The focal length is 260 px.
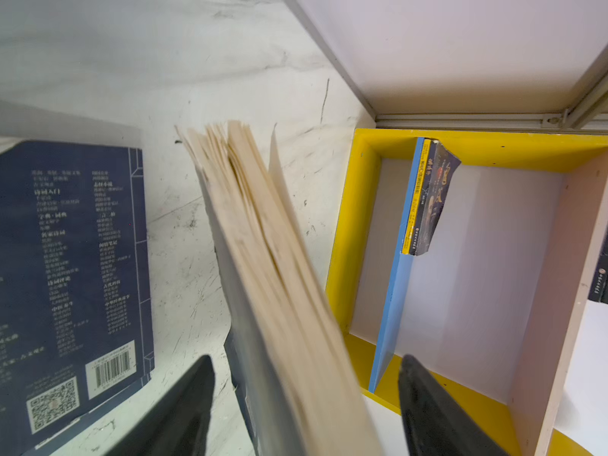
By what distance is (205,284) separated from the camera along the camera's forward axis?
294 millimetres

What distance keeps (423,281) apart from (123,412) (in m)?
0.64

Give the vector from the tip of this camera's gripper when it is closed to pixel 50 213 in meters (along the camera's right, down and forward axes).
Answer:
(-0.158, -0.058, 0.068)

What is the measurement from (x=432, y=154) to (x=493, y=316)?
1.279 ft

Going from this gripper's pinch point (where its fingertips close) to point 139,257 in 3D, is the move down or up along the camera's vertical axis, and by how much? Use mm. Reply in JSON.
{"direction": "up", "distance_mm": 27}

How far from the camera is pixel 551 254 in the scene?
0.49 m

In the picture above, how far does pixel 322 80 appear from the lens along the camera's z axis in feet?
1.36

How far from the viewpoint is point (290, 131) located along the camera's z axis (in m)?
0.37

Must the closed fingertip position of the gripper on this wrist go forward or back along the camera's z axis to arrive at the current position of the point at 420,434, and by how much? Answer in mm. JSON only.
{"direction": "back", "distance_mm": 21}

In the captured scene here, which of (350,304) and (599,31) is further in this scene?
(350,304)

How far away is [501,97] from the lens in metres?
0.49

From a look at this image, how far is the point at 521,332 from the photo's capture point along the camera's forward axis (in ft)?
1.83

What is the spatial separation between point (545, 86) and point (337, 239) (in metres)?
0.45

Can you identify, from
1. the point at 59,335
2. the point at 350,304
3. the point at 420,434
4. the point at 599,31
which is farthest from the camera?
the point at 350,304

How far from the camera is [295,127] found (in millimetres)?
380

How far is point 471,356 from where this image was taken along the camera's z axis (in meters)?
0.61

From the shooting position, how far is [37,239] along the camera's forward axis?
0.524ft

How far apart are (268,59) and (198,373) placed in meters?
0.32

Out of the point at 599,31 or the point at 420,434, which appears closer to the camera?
the point at 420,434

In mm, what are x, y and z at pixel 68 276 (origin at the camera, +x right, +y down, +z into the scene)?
(-157, 30, 176)

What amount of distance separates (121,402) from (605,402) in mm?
815

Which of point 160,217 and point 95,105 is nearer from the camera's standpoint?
point 95,105

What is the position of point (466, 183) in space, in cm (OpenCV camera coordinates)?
(39.5, -10.1, 61.2)

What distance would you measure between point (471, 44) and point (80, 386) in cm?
57.6

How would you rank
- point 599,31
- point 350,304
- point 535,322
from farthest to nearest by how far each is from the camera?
point 350,304 → point 535,322 → point 599,31

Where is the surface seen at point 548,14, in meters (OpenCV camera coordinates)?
(0.292, -0.238, 0.296)

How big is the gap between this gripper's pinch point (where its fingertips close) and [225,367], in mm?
303
